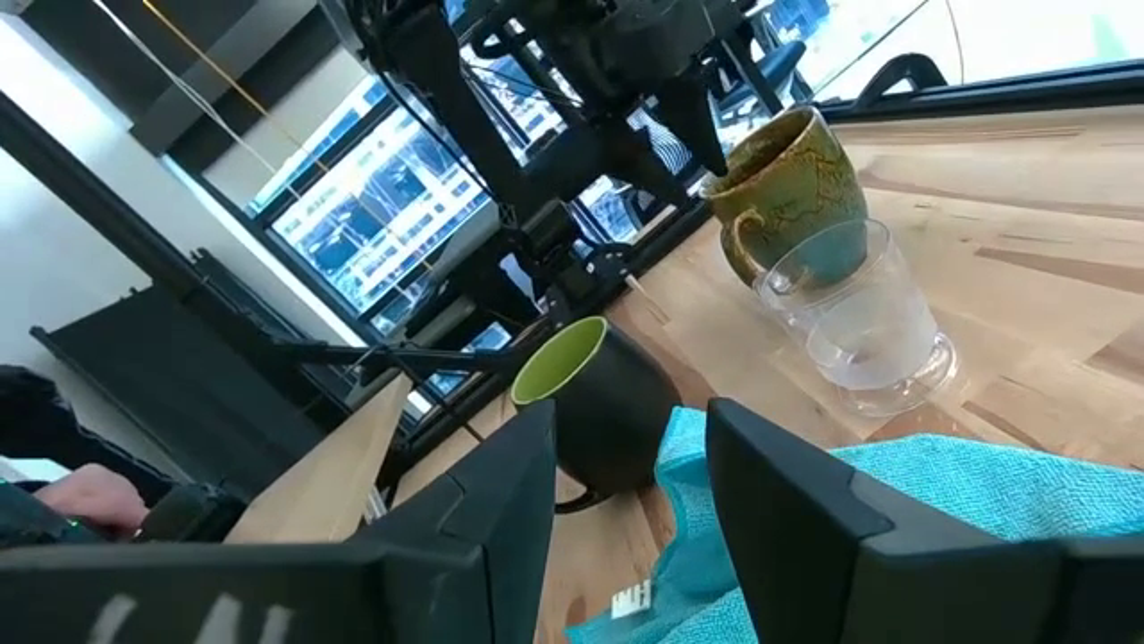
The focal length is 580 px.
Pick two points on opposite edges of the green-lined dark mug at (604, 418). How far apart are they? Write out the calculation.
Physical span ~ 12.4 cm
Endpoints: (568, 328), (632, 489)
Span in the image = sqrt((632 - 568)**2 + (489 - 328)**2) = 173 px
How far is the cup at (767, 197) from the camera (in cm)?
39.9
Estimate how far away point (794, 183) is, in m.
0.403
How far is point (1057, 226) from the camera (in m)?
0.333
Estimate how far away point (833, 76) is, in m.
3.382
